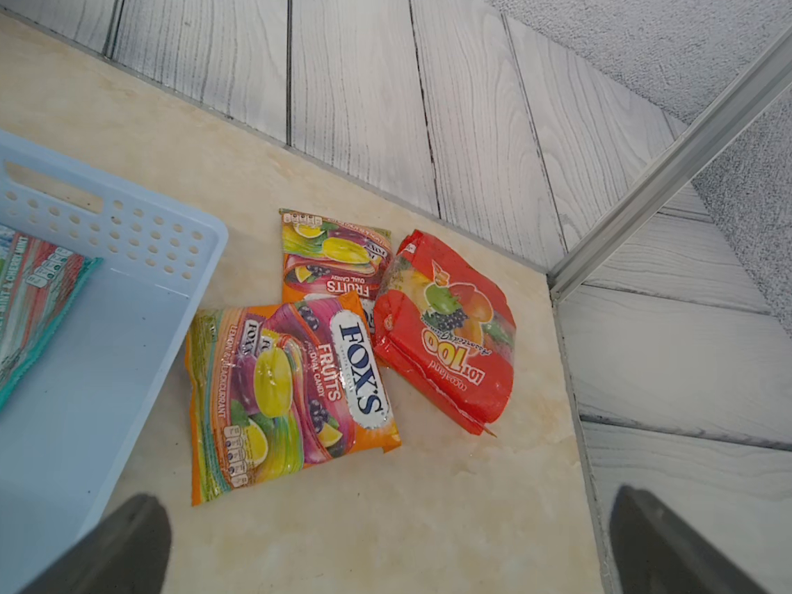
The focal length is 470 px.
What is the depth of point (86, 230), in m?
0.359
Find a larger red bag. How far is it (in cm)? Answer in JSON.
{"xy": [446, 330], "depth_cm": 42.5}
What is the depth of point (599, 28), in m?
0.507
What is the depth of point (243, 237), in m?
0.462
